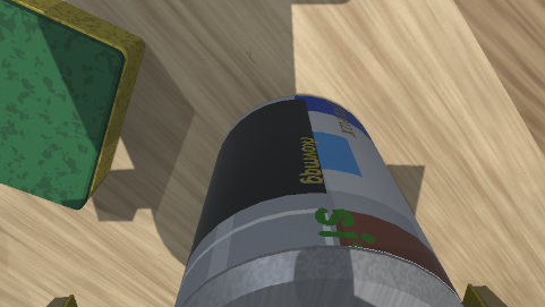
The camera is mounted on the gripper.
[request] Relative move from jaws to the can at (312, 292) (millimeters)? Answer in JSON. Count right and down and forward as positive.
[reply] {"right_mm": 8, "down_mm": -24, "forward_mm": -20}
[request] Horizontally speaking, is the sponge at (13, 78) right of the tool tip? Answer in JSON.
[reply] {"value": false}
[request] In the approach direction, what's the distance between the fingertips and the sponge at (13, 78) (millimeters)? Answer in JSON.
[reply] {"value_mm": 60}
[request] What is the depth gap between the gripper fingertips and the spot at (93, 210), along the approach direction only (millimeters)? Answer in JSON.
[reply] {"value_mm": 93}
